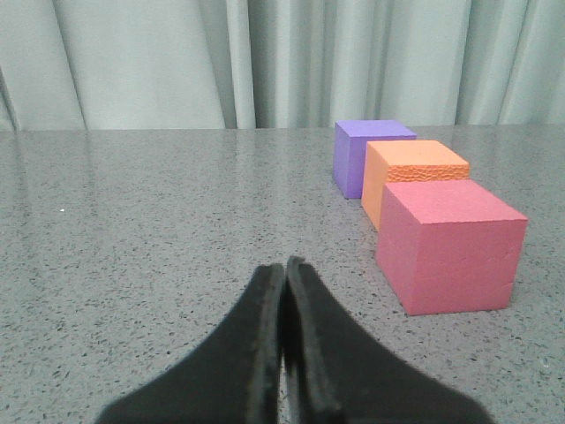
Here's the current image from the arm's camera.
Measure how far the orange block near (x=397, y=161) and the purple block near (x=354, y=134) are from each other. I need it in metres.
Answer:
0.079 metres.
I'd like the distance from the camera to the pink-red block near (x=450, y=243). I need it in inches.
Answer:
9.2 inches.
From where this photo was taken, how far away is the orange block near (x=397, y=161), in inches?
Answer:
12.5 inches.
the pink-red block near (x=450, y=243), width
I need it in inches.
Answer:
3.4 inches.
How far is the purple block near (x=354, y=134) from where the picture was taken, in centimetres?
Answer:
38.8 centimetres.
